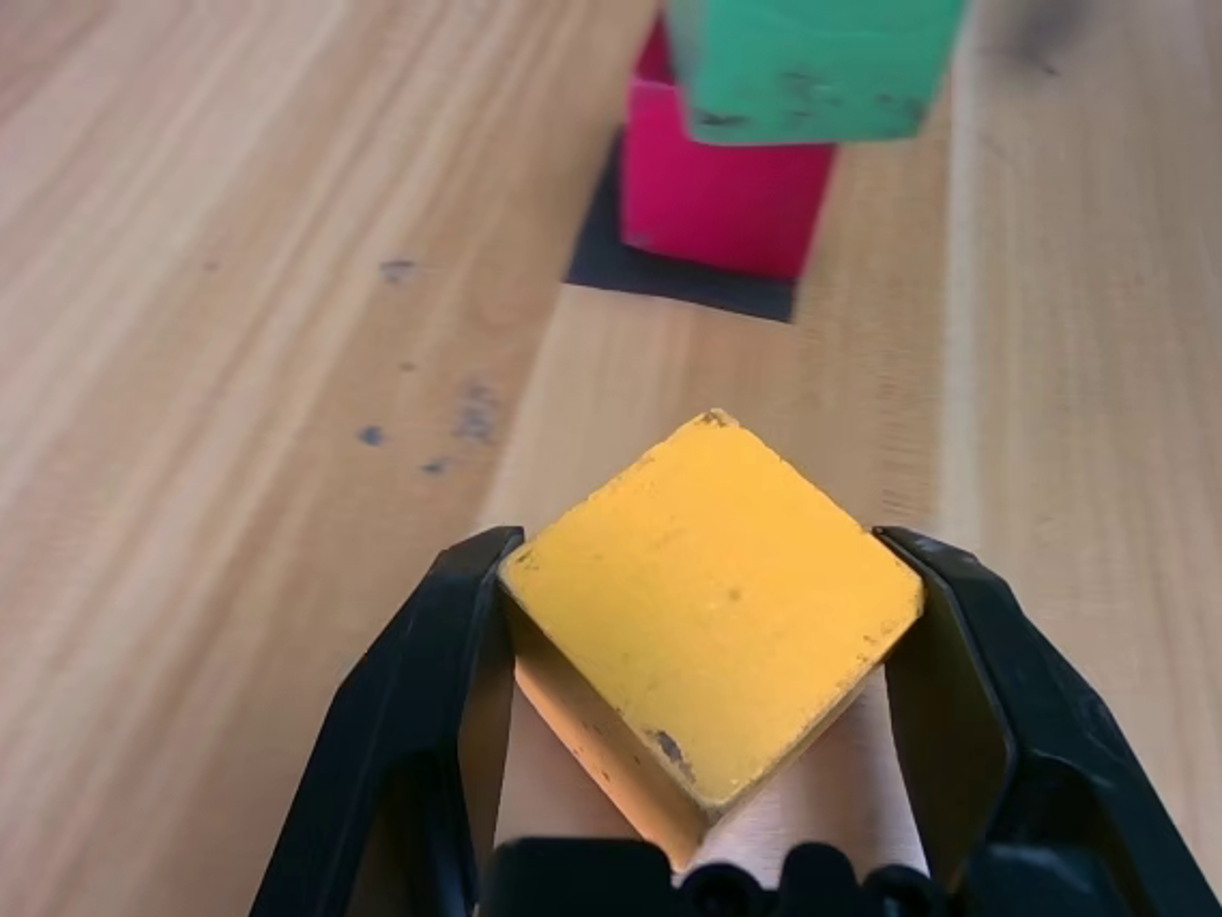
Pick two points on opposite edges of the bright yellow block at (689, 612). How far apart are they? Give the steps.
True size ≈ 3.7 cm
Opposite edges: (582, 502), (808, 735)
Size in pixels = √((808 - 582)² + (735 - 502)²) = 325 px
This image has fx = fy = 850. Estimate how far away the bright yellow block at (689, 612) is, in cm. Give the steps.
Distance = focal length · true size / size in pixels = 850 · 3.7 / 325 = 9.7 cm
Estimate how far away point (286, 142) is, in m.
0.194
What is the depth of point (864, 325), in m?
0.175
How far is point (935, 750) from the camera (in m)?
0.095
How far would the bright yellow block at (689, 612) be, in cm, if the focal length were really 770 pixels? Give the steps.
Distance = focal length · true size / size in pixels = 770 · 3.7 / 325 = 8.8 cm
